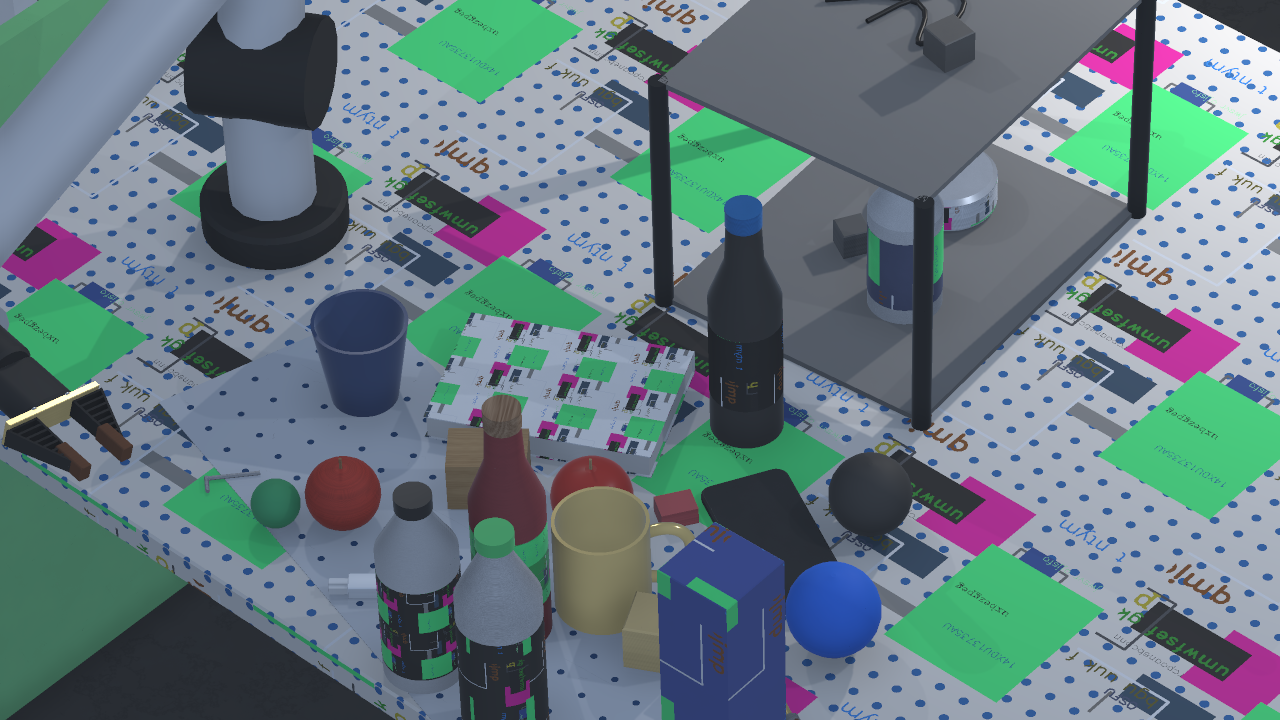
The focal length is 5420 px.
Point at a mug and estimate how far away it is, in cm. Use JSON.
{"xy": [603, 556], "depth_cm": 416.3}
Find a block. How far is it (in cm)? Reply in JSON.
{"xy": [676, 508], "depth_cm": 430.2}
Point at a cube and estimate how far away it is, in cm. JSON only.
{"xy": [850, 235], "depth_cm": 451.7}
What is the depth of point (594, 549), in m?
4.260
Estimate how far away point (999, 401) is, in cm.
440.7
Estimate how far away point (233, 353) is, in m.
4.474
